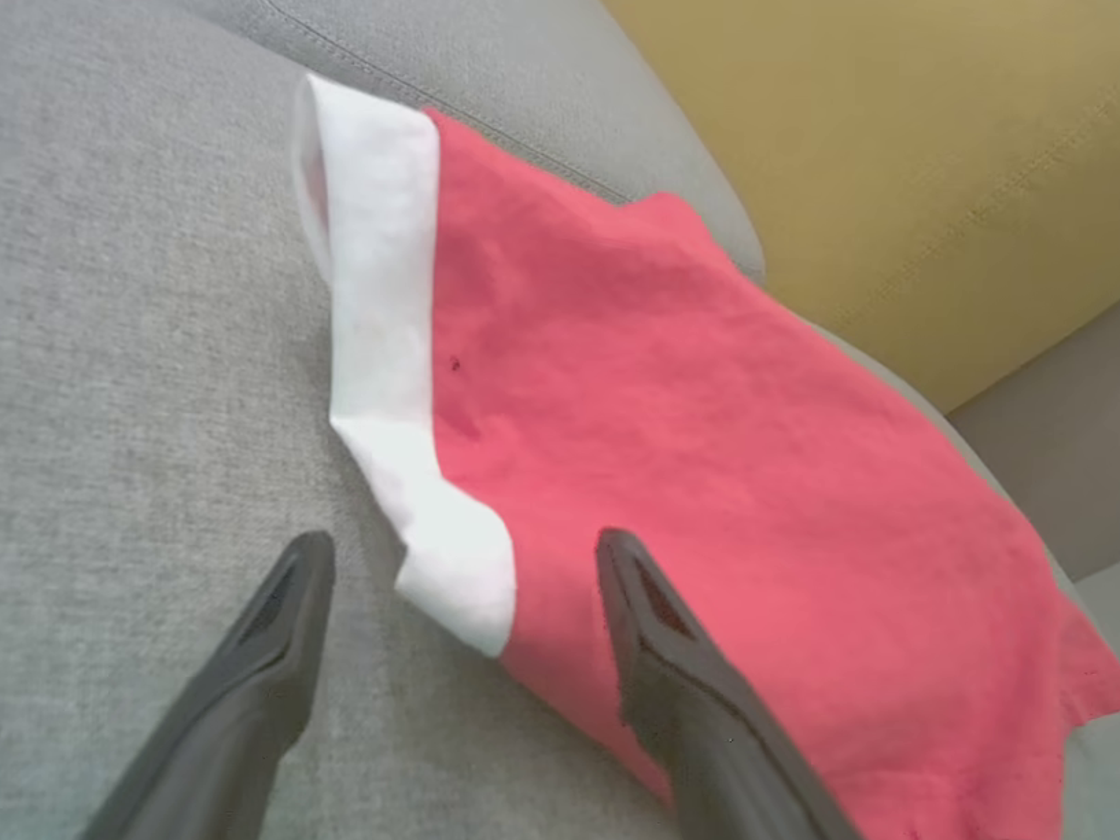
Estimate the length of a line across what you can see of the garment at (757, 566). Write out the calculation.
True size ≈ 19.7 cm
Edges: (302, 210), (1058, 801)
Size in the image = √((1058 − 302)² + (801 − 210)²) = 960 px
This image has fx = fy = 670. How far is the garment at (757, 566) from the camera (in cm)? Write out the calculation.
Depth = focal length × true size ÷ size in the image = 670 × 19.7 ÷ 960 = 13.7 cm
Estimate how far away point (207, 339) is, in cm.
13.6
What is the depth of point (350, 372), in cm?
13.2
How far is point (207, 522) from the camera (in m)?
0.114
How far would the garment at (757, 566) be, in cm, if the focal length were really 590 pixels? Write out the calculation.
Depth = focal length × true size ÷ size in the image = 590 × 19.7 ÷ 960 = 12.1 cm
